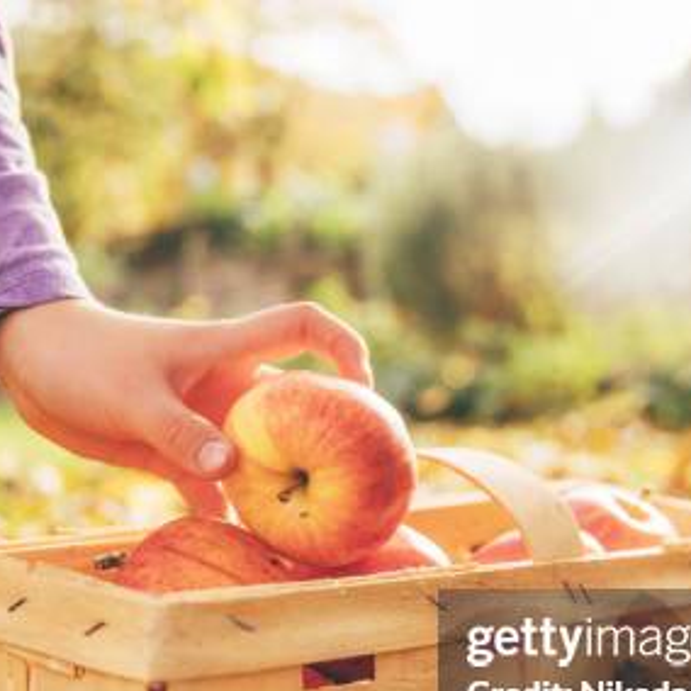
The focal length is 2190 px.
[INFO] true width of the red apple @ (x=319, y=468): 7 cm
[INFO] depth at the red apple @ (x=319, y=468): 85 cm
